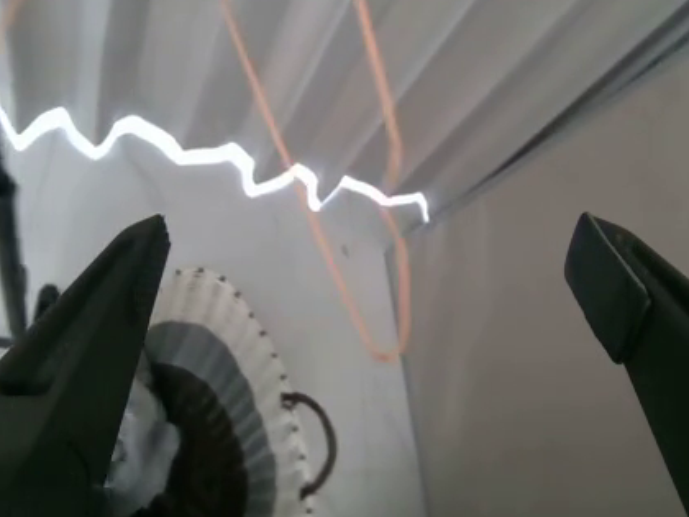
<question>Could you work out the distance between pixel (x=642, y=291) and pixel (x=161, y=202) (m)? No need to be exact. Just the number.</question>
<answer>1.3</answer>
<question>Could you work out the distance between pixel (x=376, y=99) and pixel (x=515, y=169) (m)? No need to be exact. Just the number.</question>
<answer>0.4</answer>
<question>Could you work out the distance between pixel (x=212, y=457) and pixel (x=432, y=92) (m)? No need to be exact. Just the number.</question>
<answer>0.9</answer>
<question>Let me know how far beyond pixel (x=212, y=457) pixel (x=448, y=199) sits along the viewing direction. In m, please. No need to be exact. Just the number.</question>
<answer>0.5</answer>
